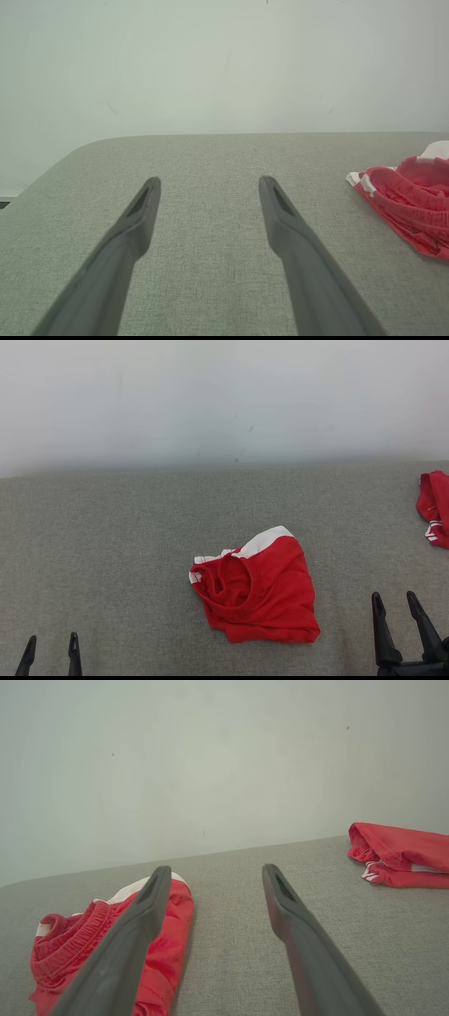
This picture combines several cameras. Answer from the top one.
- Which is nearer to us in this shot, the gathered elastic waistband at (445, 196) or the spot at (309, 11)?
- The gathered elastic waistband at (445, 196)
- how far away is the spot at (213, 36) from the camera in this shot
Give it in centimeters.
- About 58.2cm
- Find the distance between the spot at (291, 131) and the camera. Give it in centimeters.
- About 69.4cm
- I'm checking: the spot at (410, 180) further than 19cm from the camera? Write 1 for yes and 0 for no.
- 1
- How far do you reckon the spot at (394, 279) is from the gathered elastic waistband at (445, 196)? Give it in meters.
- About 0.104m
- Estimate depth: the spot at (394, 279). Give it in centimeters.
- About 21.3cm
